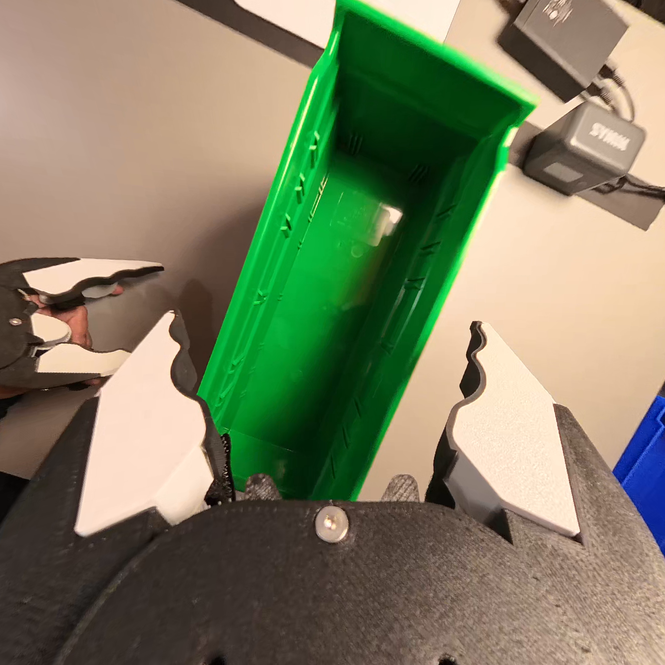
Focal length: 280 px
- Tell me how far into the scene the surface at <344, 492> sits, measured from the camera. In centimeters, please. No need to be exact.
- 17cm
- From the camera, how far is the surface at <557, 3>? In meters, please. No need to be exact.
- 0.27m
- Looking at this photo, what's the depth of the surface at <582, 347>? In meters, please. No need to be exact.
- 0.36m
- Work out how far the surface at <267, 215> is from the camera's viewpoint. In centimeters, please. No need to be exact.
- 14cm
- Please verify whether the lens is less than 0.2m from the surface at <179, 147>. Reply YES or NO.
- NO
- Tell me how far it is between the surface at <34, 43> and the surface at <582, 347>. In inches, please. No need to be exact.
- 27in
